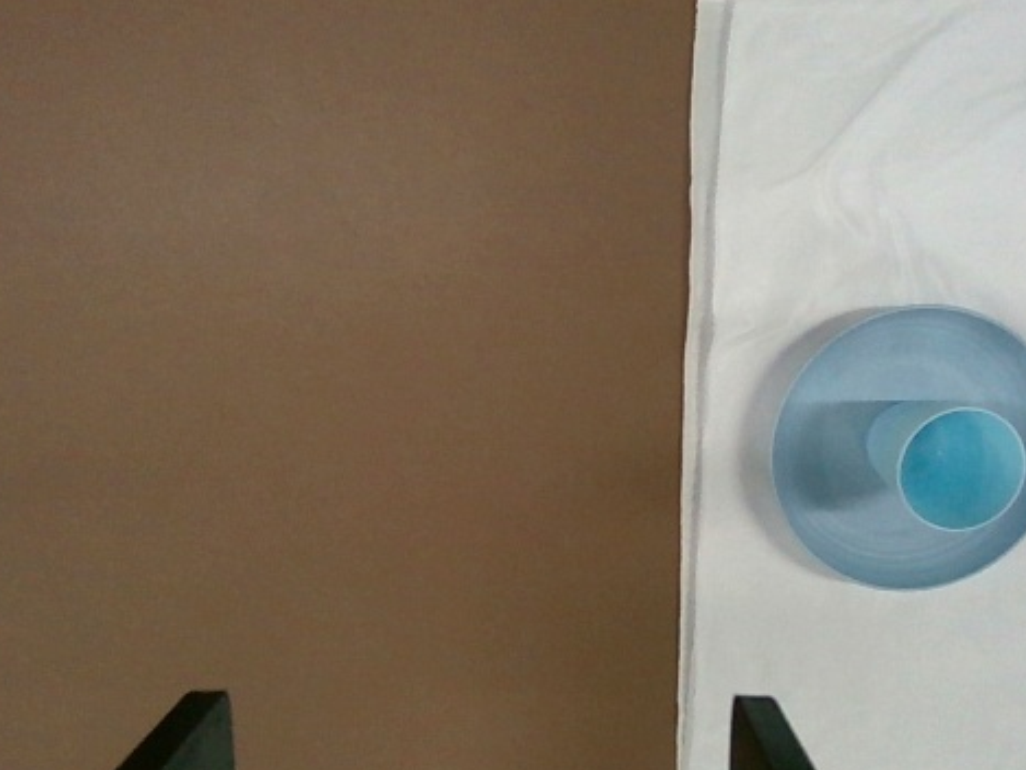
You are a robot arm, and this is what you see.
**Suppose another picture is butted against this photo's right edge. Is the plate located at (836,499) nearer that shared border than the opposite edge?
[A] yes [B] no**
[A] yes

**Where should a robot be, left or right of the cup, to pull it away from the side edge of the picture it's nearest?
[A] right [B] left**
[B] left

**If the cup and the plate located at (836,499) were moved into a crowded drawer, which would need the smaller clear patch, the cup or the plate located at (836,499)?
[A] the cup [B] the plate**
[A] the cup

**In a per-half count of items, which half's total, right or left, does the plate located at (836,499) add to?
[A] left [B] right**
[B] right

